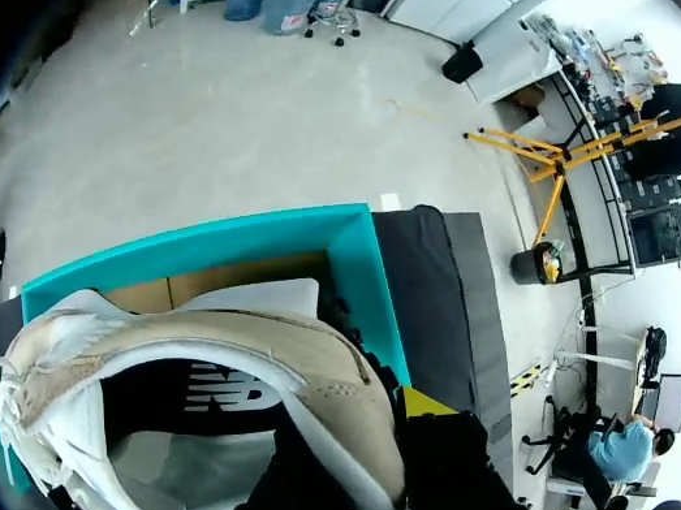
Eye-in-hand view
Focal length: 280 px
At what distance from the camera does the surface at <401, 106> appear, in feet? Number only.
=> 5.0
Judge whether the surface at <382, 137> lies more than 3.1 ft away from the camera.
=> yes
How far does the surface at <594, 342> lie from the point of view of this shot, in feet? Number only.
=> 5.4
